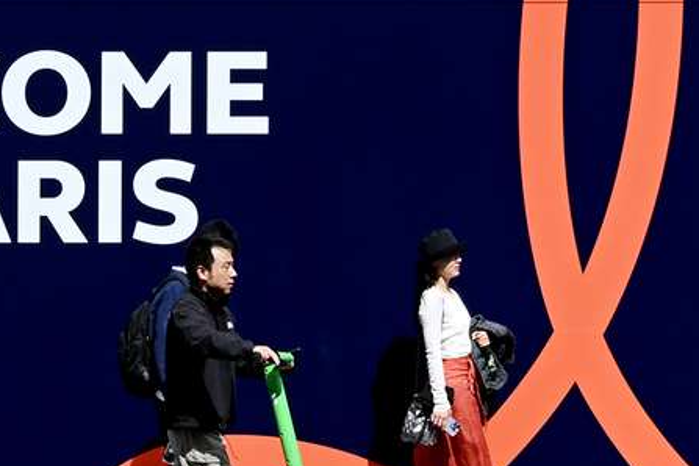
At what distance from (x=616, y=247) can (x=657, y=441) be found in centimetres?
97

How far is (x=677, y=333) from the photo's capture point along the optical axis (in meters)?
11.9

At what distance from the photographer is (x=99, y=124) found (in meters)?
11.9

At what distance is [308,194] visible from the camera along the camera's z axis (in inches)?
469

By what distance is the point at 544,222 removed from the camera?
469 inches

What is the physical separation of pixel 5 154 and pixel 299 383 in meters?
1.84

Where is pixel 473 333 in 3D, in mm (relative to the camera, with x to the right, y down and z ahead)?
(594, 485, 11639)

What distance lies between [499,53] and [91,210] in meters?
2.16

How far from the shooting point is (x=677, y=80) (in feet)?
39.0

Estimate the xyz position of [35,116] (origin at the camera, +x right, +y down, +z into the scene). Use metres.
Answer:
(-1.55, -0.57, 11.90)

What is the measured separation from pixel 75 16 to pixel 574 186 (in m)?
2.60

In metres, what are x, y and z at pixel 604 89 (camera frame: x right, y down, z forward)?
(1.26, -0.71, 11.91)

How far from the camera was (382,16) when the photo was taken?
11909mm

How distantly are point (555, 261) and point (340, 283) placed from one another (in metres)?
1.07

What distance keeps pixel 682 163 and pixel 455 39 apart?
1271mm

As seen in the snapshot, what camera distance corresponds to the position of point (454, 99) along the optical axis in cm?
1193

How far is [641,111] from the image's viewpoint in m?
11.9

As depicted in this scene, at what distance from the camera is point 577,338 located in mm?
11883
